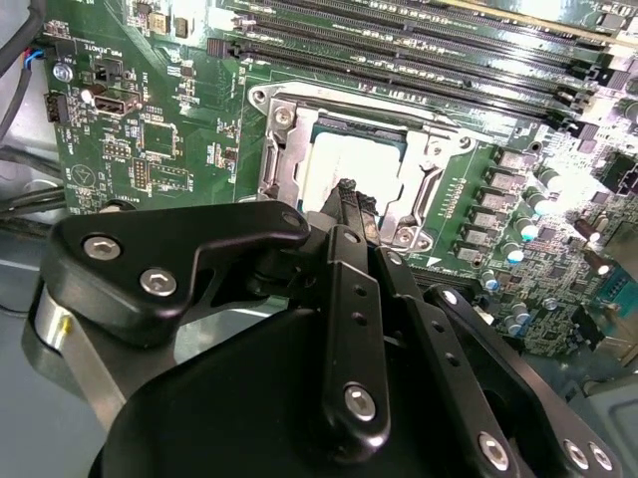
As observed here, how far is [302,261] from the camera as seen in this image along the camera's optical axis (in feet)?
0.360

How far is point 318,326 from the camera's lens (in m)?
0.084

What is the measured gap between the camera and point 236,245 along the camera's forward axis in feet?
0.309

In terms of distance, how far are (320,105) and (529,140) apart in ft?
0.311

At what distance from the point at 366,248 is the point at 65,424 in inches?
5.65

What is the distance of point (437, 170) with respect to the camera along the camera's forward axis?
7.12 inches

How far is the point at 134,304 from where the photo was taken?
0.218 ft

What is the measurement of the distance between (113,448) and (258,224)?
6.1cm

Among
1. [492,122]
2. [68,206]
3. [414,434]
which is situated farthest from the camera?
[68,206]

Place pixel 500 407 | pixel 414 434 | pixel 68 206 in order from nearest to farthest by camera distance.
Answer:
pixel 414 434 → pixel 500 407 → pixel 68 206

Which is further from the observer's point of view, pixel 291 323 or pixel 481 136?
pixel 481 136

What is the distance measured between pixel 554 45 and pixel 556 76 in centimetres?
1.2

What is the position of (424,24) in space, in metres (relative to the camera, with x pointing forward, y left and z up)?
(0.152, -0.041, 0.082)

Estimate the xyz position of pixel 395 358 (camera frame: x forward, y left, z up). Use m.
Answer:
(0.088, -0.017, -0.027)

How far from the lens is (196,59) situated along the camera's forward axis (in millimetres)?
167

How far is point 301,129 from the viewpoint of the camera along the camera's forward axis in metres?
0.173

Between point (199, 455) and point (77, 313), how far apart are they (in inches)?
1.45

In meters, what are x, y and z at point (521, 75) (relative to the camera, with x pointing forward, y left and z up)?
(0.159, -0.083, 0.066)

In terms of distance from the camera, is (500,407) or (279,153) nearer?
(500,407)

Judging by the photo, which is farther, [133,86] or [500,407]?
[133,86]

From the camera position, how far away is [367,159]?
17.7 cm

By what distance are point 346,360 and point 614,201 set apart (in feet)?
0.609

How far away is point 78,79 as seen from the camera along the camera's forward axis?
17.5cm
